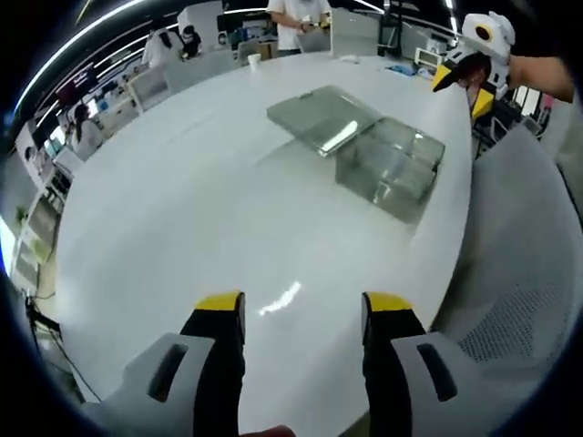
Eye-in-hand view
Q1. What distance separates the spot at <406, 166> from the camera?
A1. 0.206 meters.

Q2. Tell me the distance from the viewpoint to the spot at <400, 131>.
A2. 0.273 meters.

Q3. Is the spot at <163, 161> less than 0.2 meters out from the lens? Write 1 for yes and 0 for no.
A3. 0

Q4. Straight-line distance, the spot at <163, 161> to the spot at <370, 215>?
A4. 0.393 meters.

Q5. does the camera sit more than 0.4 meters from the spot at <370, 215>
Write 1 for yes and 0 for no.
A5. 0

